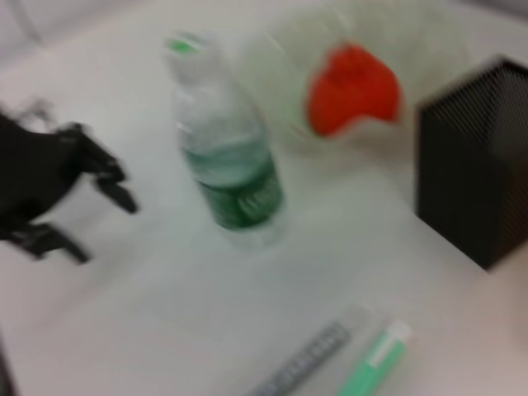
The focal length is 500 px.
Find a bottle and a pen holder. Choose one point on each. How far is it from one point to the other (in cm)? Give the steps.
Bottle: pixel (223, 139), depth: about 33.1 cm
Pen holder: pixel (472, 189), depth: about 31.4 cm
Gap across the image: about 16.1 cm
Depth gap = 33.1 - 31.4 = 1.7 cm
Distance = sqrt(gap across the image^2 + depth gap^2) = sqrt(16.1^2 + 1.7^2) = 16.2 cm
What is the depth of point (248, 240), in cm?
41.3
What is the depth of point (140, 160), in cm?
54.7
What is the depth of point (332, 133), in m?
0.454
